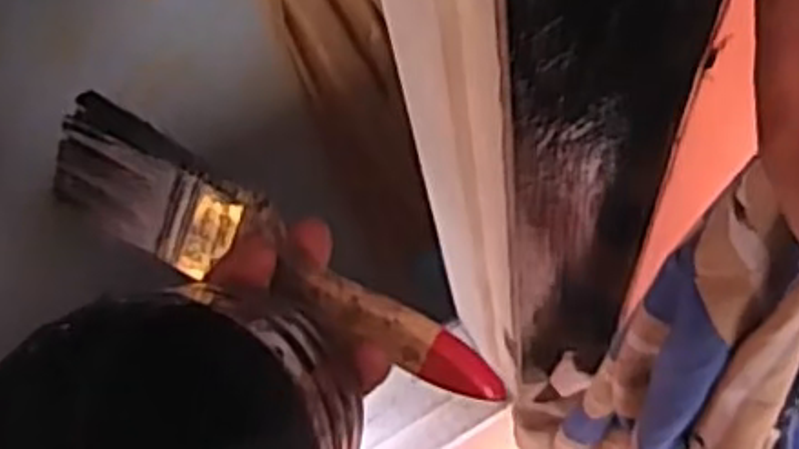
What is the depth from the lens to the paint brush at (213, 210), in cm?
36.5
